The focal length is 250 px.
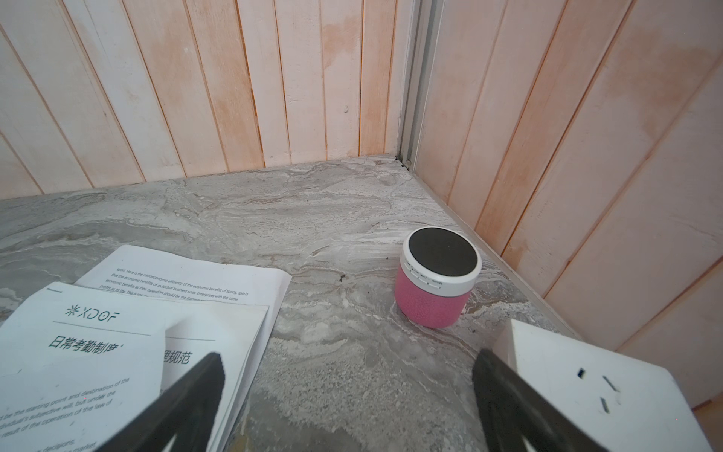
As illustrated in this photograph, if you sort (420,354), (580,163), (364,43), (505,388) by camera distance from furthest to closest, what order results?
1. (364,43)
2. (580,163)
3. (420,354)
4. (505,388)

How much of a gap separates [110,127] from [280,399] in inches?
17.90

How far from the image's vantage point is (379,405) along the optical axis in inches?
6.78

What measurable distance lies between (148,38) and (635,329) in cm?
63.0

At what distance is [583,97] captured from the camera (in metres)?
0.23

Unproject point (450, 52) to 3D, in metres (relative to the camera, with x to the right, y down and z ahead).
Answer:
(0.163, -0.242, 0.385)

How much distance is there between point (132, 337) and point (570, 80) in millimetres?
449

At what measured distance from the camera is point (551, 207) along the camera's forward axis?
274 mm

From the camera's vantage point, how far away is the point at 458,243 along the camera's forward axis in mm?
208

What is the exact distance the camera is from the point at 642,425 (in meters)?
0.13

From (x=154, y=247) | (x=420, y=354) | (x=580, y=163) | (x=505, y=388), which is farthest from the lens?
(x=154, y=247)

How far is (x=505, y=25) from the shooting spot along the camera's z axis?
0.29 meters

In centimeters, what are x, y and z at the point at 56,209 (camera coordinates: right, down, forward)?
(-39.3, -1.6, 34.5)

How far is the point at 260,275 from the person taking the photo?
0.828 ft

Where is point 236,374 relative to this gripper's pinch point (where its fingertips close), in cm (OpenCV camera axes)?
(-7.8, 5.5, 9.1)

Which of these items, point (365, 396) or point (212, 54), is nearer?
point (365, 396)

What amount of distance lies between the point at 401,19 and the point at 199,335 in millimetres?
496

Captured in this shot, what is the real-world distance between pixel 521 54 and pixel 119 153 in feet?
1.90

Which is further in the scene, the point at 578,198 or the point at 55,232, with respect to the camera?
the point at 55,232

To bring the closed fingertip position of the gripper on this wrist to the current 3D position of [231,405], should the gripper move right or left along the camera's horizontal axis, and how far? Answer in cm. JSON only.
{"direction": "left", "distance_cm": 7.5}

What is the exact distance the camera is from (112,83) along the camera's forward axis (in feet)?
1.19

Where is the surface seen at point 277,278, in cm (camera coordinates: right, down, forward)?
(-6.6, 5.3, 25.1)

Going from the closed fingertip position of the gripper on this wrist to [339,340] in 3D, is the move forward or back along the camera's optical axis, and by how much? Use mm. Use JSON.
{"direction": "forward", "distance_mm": 113}

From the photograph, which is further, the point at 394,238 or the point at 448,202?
the point at 448,202

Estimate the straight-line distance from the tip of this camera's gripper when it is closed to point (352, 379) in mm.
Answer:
108

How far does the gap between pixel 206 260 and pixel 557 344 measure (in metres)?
0.31

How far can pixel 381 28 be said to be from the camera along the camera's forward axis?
1.355 feet
